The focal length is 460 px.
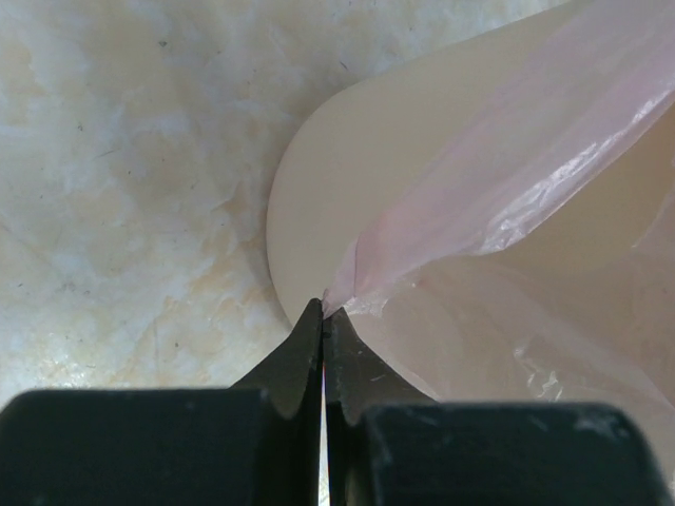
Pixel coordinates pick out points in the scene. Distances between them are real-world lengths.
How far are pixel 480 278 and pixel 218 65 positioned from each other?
0.193 meters

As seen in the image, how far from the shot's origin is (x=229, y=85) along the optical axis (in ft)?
0.870

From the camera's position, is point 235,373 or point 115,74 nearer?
point 115,74

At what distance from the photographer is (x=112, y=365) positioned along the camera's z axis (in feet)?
0.765

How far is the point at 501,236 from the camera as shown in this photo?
131 millimetres

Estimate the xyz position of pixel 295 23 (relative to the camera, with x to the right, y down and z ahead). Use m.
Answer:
(-0.027, -0.148, 0.293)

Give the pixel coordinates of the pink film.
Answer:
(546,137)

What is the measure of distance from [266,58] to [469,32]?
0.750 feet

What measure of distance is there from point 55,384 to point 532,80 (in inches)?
9.47

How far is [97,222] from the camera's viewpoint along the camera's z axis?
224mm

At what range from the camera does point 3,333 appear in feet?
0.659

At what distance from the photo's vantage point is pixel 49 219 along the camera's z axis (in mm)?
210

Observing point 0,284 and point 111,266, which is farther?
point 111,266

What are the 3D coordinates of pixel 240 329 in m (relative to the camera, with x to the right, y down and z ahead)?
(-0.060, 0.048, 0.282)

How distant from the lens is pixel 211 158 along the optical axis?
0.261 metres

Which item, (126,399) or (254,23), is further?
(254,23)

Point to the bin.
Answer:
(345, 180)

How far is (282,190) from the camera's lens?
27.5 cm

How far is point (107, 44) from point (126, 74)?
0.015 m
